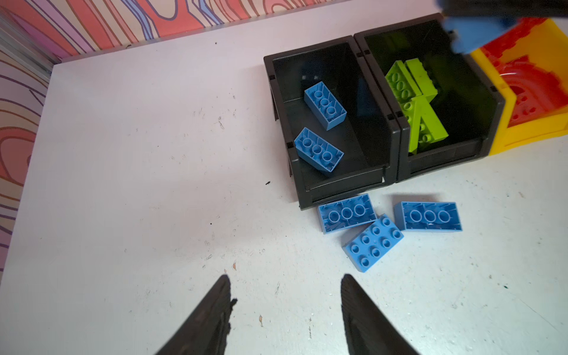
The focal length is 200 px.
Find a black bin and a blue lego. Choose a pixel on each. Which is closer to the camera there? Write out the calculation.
Black bin: pixel (330, 62), depth ≈ 27.4 cm
Blue lego: pixel (417, 216), depth ≈ 23.8 cm
Comparison: 23.8 < 27.4
Closer to the camera: blue lego
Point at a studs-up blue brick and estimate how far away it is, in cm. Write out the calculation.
Position in the image: (371, 244)
Opposite edges: (351, 261), (395, 225)
Apparent span = √((395 − 351)² + (261 − 225)²) = 57 px
Actual span ≈ 6.5 cm
Depth = focal length × actual span ÷ apparent span = 200 × 6.5 ÷ 57 = 22.8 cm
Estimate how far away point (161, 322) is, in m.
0.233
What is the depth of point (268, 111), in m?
0.322
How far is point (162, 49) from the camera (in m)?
0.384
